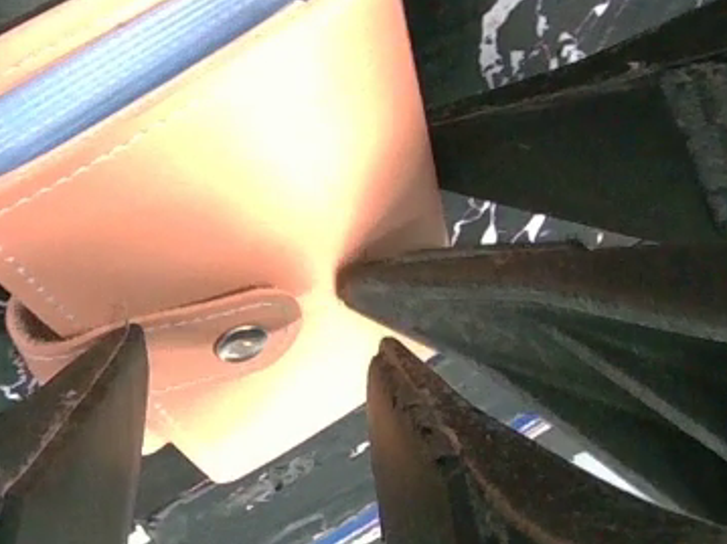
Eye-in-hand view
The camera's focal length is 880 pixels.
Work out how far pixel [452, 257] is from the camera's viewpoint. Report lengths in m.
0.149 meters, roughly.
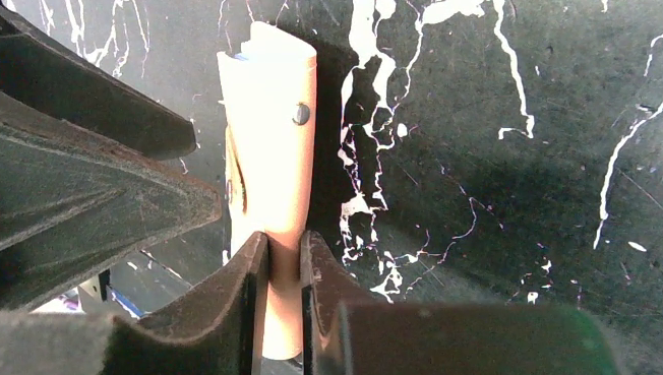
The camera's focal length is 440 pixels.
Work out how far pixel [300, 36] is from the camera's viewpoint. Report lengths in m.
0.174 meters, roughly.
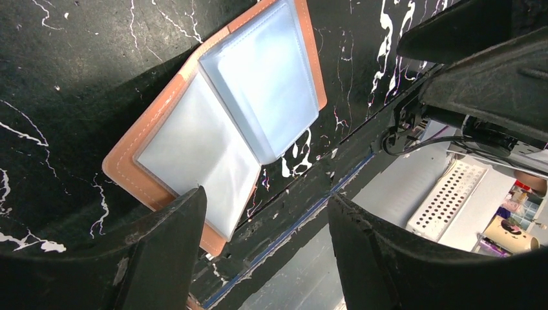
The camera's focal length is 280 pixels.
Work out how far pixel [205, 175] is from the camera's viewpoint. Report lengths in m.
0.160 meters, roughly.
